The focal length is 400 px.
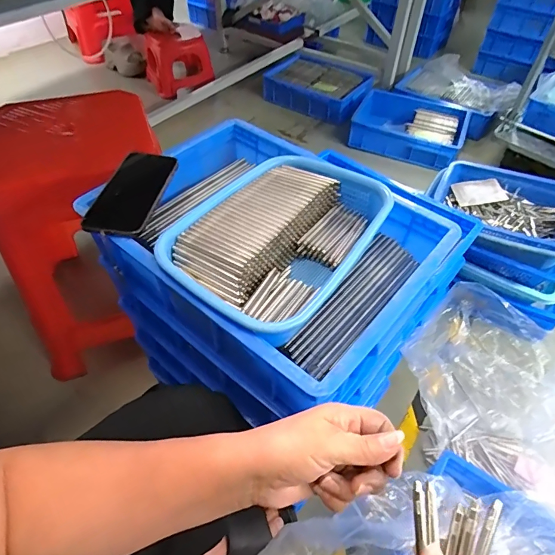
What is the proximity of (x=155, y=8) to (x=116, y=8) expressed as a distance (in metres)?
0.303

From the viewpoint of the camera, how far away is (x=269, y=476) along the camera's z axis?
0.289 meters

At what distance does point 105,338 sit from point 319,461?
26.38 inches

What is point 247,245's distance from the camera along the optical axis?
481 mm

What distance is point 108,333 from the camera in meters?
0.828

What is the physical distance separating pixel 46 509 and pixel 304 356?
26.4 cm

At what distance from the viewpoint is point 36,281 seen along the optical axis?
0.791 m

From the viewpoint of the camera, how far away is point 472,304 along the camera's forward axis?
1.022 meters

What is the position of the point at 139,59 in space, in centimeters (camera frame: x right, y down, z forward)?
(-64.3, -101.6, 188.2)

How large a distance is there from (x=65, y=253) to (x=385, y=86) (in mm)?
1494

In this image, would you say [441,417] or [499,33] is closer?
[441,417]

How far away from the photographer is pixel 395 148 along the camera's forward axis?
4.875 ft

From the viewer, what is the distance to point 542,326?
3.120ft

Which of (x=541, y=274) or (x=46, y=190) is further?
(x=541, y=274)

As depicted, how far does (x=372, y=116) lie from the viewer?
5.480 ft

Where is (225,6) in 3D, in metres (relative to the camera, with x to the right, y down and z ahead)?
(-0.272, -1.427, 2.124)

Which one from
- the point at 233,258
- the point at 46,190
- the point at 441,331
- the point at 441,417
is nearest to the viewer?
the point at 233,258

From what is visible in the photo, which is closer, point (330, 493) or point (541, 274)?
point (330, 493)

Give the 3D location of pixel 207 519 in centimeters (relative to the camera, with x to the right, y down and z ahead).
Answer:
(-5.4, 18.9, 31.4)

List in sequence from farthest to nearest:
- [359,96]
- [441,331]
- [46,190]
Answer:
[359,96] > [441,331] > [46,190]

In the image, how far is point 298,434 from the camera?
11.73 inches

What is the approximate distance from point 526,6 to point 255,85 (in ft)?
4.127

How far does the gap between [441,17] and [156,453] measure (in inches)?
97.17
